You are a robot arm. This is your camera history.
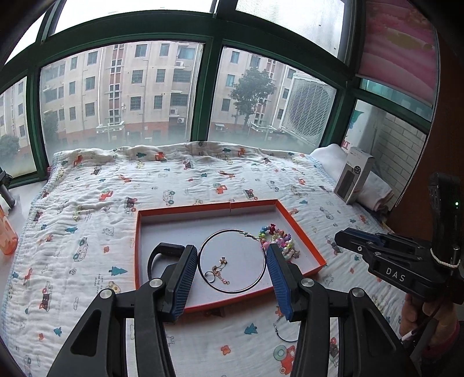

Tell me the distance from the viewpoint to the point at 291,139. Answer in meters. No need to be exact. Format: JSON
{"answer_m": 0.71}

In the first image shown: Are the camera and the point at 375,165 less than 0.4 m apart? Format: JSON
{"answer": false}

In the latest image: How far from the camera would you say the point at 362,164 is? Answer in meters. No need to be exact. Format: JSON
{"answer_m": 0.42}

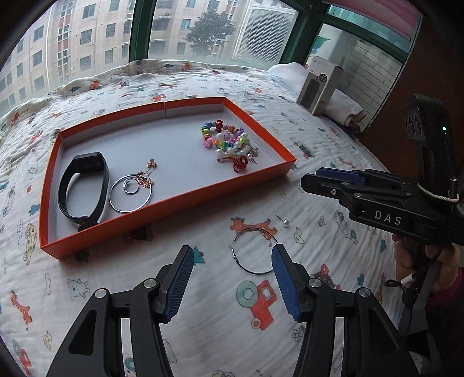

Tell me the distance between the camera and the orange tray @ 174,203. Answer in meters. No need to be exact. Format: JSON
{"answer_m": 0.15}

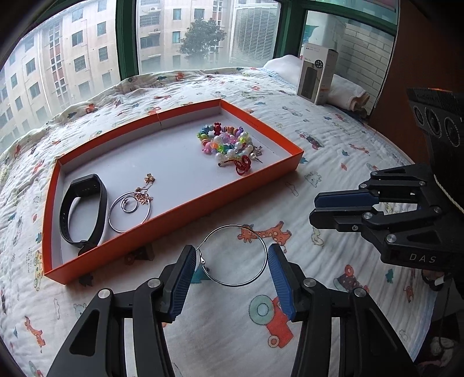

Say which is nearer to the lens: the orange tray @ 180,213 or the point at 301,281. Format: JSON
{"answer": "point at 301,281"}

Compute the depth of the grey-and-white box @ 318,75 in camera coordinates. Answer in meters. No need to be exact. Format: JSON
{"answer_m": 0.34}

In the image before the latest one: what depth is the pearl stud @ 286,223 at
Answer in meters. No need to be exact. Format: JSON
{"answer_m": 0.18}

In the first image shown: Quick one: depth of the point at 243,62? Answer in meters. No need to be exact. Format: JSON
{"answer_m": 0.44}

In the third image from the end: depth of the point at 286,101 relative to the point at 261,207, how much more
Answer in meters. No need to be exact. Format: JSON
{"answer_m": 0.19}

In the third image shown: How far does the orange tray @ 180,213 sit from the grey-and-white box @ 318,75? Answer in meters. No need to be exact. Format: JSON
{"answer_m": 0.48}

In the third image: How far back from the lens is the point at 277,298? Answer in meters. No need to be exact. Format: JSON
{"answer_m": 0.12}

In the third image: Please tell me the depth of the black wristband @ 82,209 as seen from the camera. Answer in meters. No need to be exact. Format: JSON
{"answer_m": 0.15}

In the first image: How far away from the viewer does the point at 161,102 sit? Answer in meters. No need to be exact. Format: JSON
{"answer_m": 0.45}

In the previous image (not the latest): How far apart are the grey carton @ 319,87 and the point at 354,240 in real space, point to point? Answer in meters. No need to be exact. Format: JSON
{"answer_m": 0.41}

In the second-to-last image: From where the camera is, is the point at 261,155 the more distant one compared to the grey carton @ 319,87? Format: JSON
{"answer": false}

